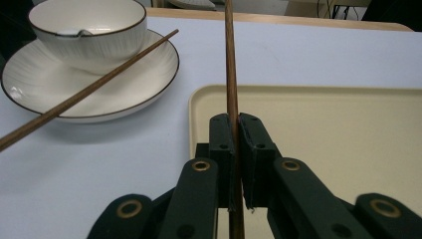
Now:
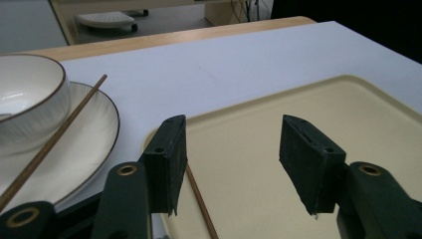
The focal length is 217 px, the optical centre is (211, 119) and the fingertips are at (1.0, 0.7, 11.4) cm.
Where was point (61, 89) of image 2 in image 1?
[139, 25]
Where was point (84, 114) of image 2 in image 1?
[151, 56]
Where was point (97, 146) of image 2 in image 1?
[152, 86]
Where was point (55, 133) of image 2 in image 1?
[124, 63]
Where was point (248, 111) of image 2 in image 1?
[304, 96]
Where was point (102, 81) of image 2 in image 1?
[173, 34]
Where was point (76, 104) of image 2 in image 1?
[147, 45]
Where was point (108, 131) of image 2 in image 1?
[165, 77]
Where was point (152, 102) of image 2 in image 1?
[211, 65]
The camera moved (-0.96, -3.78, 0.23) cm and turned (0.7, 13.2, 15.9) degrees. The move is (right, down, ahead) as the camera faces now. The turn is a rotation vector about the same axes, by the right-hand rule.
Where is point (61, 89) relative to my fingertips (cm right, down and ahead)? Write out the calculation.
In image 1: (139, 25)
Lens distortion: small
Without the rotation = (139, 25) rotated by (-0.7, -13.2, -15.9) degrees = (52, 50)
Shift in y = 50 - 89 = -39 px
Pixels from centre = 50 - 119 = -69 px
Depth = (focal length * move down - pixels from centre * move ahead) / shift = (217 * (-3.78) - (-69) * 0.23) / (-39) = (-820.26 - (-15.87)) / (-39) = -804.39 / (-39) = 20.6 cm
Right of the camera ~ -14.4 cm
Down from the camera ~ -2.9 cm
From the fingertips = (right, down, depth) - fingertips = (-14.4, -2.9, 20.6) - (1.0, 0.7, 11.4) = (-15.4, -3.6, 9.2) cm
Would closing now pinch that exact spot? no
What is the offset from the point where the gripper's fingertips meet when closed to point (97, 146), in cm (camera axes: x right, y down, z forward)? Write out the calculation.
In image 1: (152, 86)
Lens distortion: small
Without the rotation = (152, 86) rotated by (-0.7, -13.2, -15.9) degrees = (87, 112)
Shift in y = 112 - 146 = -34 px
Pixels from centre = 112 - 119 = -7 px
Depth = (focal length * move down - pixels from centre * move ahead) / shift = (217 * (-3.78) - (-7) * 0.23) / (-34) = (-820.26 - (-1.61)) / (-34) = -818.65 / (-34) = 24.1 cm
Right of the camera = (x - centre x) * depth / focal length = (97 - 211) * 24.1 / 217 = -12.7 cm
Down from the camera = (y - centre y) * depth / focal length = (146 - 119) * 24.1 / 217 = 3.0 cm
From the fingertips = (right, down, depth) - fingertips = (-12.7, 3.0, 24.1) - (1.0, 0.7, 11.4) = (-13.7, 2.3, 12.7) cm
Would closing now pinch that exact spot? no
